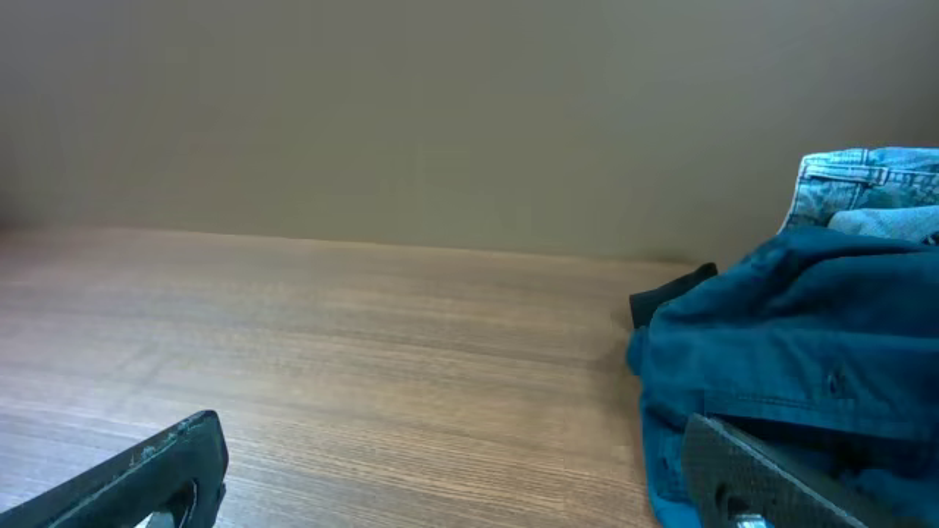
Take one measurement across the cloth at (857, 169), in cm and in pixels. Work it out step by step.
Physical span ~ 4.5 cm
Endpoints: (855, 148), (863, 206)
Span in the image = sqrt((863 - 855)**2 + (206 - 148)**2) = 59 px
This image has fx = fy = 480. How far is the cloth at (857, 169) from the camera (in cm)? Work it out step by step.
Distance from the camera = focal length * physical span / span in the image = 480 * 4.5 / 59 = 36.6 cm
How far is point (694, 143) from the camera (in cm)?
52.2
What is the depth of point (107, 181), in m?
0.737
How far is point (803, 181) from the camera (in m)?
0.367
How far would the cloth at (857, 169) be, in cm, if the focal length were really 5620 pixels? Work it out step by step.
Distance from the camera = focal length * physical span / span in the image = 5620 * 4.5 / 59 = 428.6 cm
